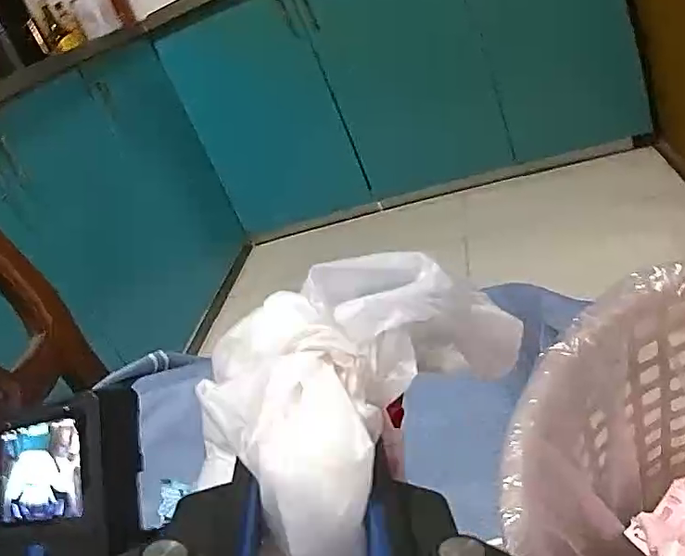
real distance the surface at 374,450 to the surface at 502,432 = 25 cm
farther item, the surface at 668,111 vs the surface at 502,432 = The surface at 668,111
deeper object, the surface at 362,139 vs the surface at 374,450 = The surface at 362,139
the surface at 517,73 vs the surface at 611,348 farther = The surface at 517,73
the surface at 222,39 z distance from camera = 143 cm
Euclidean the surface at 668,111–the surface at 222,39 = 120 cm
